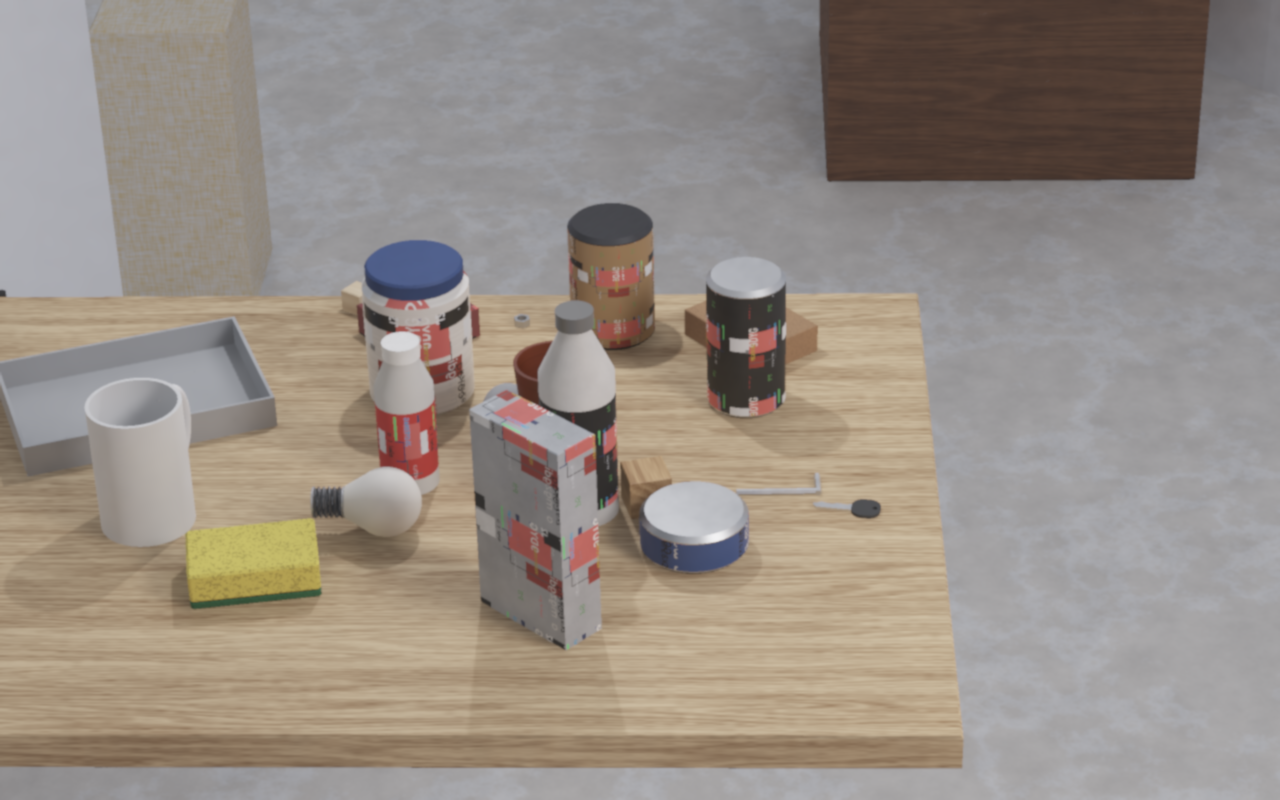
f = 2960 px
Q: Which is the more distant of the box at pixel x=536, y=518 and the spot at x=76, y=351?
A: the spot at x=76, y=351
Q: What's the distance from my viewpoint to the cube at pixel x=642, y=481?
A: 2.33 metres
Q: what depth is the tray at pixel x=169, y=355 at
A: 2.57 metres
